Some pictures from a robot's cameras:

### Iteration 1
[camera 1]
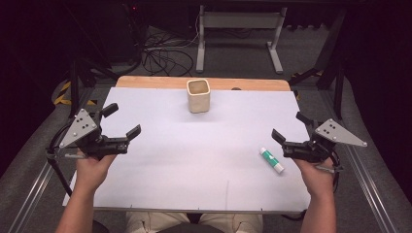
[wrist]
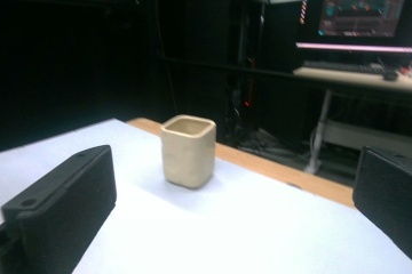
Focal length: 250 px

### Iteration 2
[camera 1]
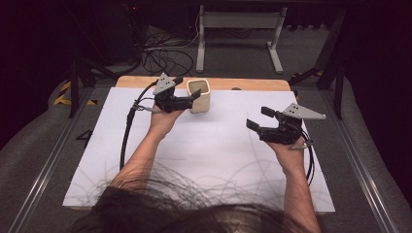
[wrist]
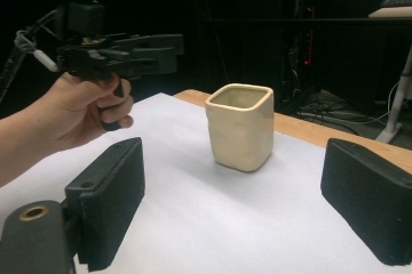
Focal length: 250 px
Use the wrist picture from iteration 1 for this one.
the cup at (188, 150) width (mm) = 94
